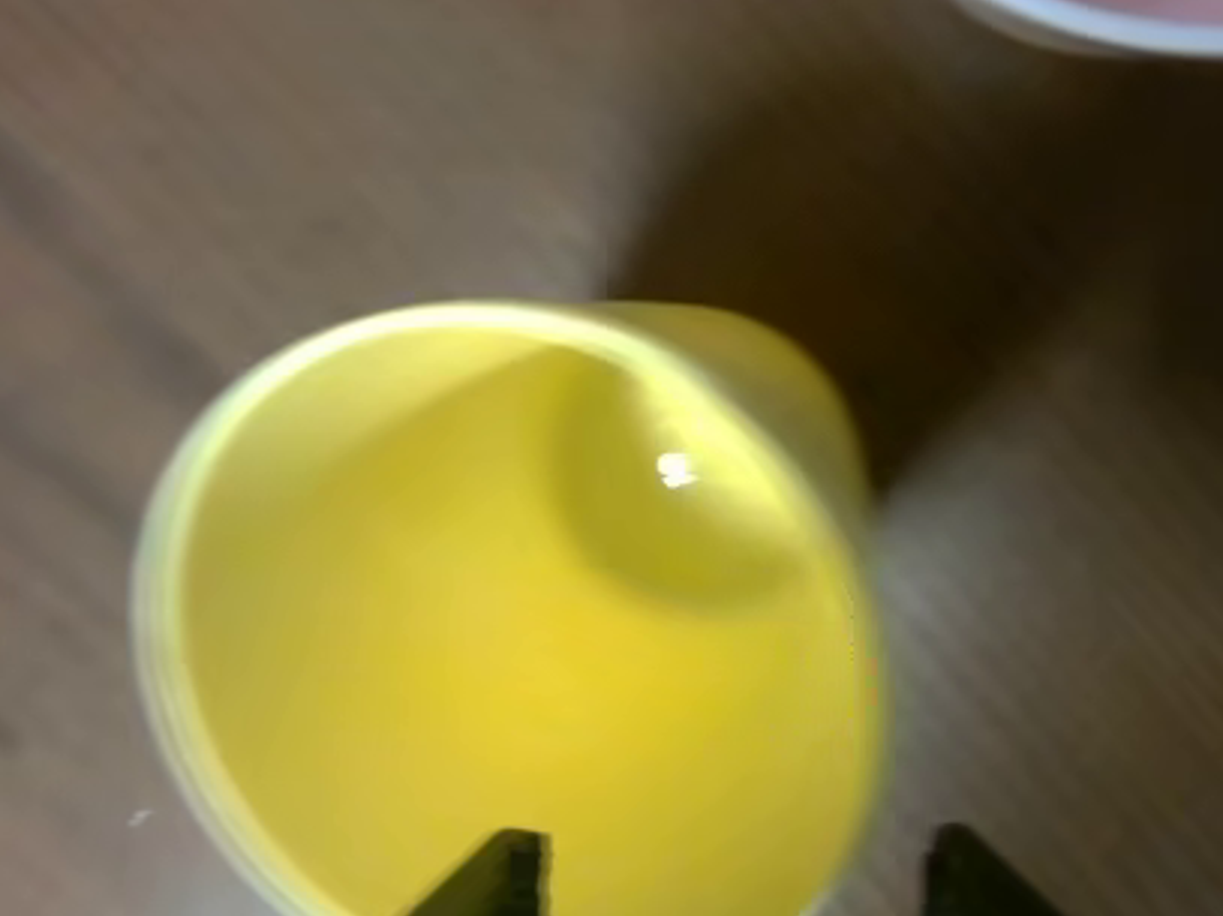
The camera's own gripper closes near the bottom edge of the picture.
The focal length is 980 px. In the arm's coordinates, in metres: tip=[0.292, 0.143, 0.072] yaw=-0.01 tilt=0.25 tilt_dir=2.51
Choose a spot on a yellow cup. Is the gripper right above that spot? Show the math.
Yellow cup: pixel (539, 485)
Where the gripper would land: (791, 613)
Error right in the image ≈ -0.041 m
Error up in the image ≈ 0.021 m
Image right, in the arm's axes = (cos(yaw), sin(yaw)) = (cos(-0.01), sin(-0.01)) = (1.000, -0.010)
Image up, in the arm's axes = (-sin(yaw), cos(yaw)) = (0.010, 1.000)
Move = error right × image right + error up × image up = -0.041 × (1.000, -0.010) + 0.021 × (0.010, 1.000) = (-0.041, 0.021) m
Goal = tip + move = (0.292, 0.143) + (-0.041, 0.021) = (0.251, 0.164) m
Distance to move = √((-0.041)² + 0.021²) = 0.046 m
Lined up (within 0.02 m)? 0.046 ≥ 0.02, so no
